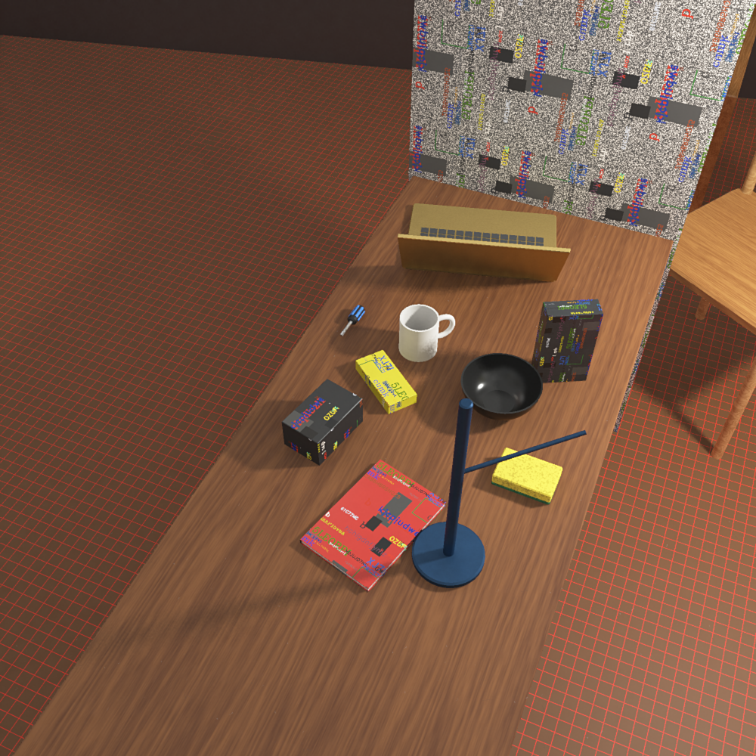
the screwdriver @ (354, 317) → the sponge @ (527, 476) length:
0.5 m
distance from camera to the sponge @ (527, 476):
1.5 m
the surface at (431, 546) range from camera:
1.4 m
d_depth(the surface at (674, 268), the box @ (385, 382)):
0.5 m
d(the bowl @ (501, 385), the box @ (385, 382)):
0.2 m
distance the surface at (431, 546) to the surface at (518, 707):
0.3 m
